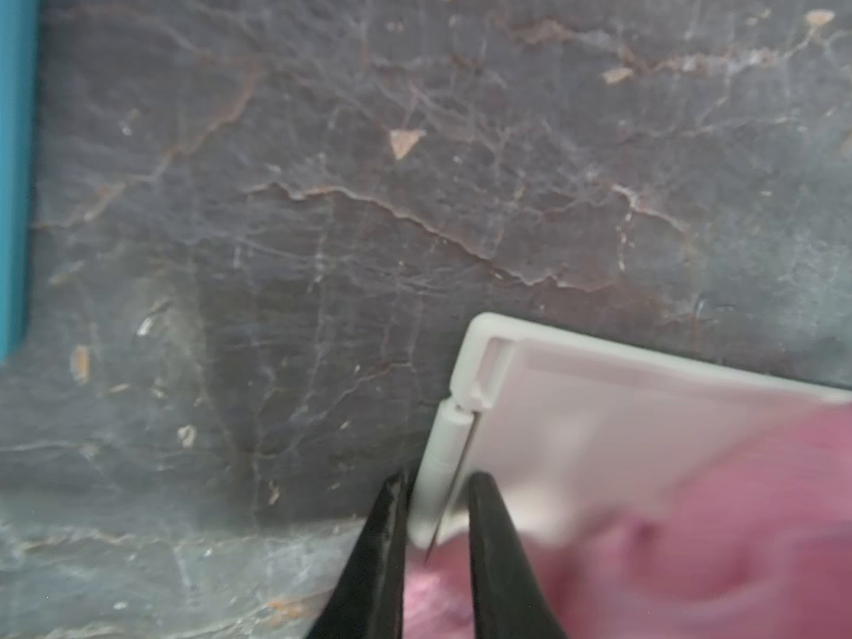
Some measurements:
TCP correction for the white-framed drawing tablet at pixel (567, 419): right: 0.034 m / up: 0.015 m
